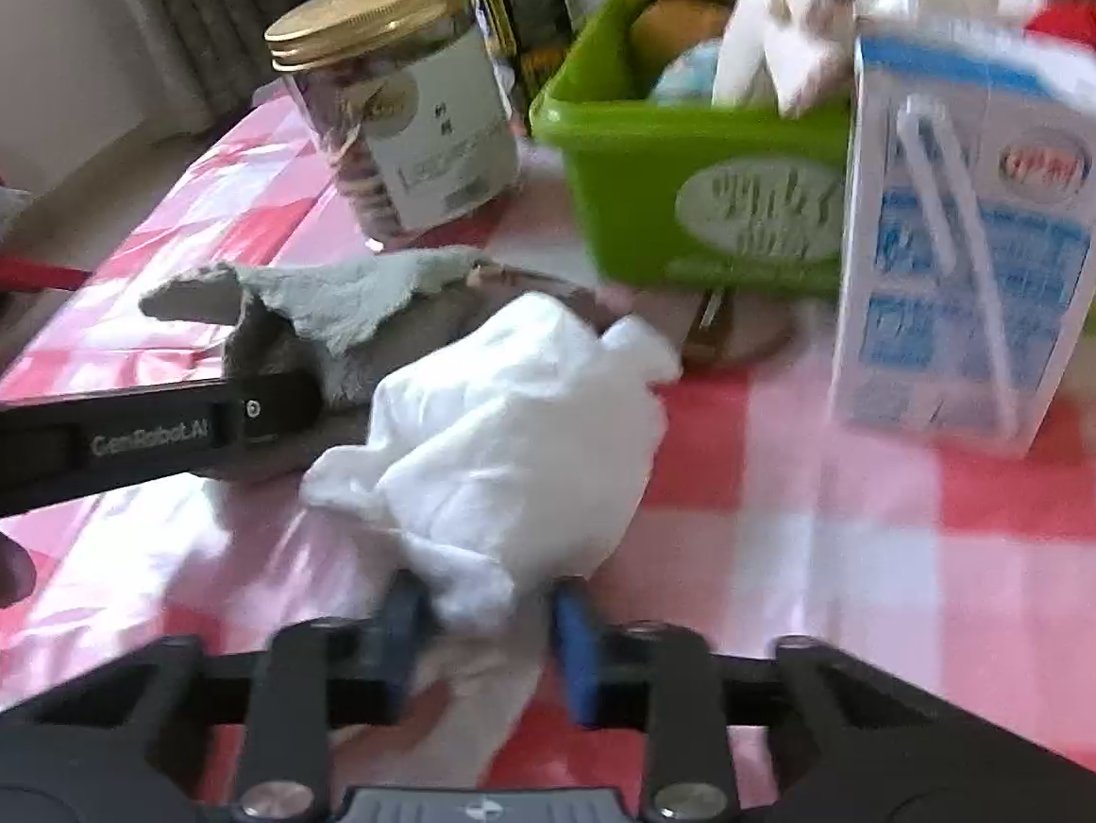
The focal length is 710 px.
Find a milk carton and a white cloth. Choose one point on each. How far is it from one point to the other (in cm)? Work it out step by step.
Milk carton: at (993, 145), depth ≈ 10.5 cm
White cloth: at (505, 456), depth ≈ 13.5 cm
Difference across the image ≈ 11.6 cm
Depth difference = 13.5 - 10.5 = 3.0 cm
Straight-line distance = √(difference across the image² + depth difference²) = √(11.6² + 3.0²) = 12.0 cm
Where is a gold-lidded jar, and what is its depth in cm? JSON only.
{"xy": [384, 64], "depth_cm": 23.1}
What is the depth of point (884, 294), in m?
0.145
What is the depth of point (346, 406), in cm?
20.6
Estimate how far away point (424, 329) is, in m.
0.201
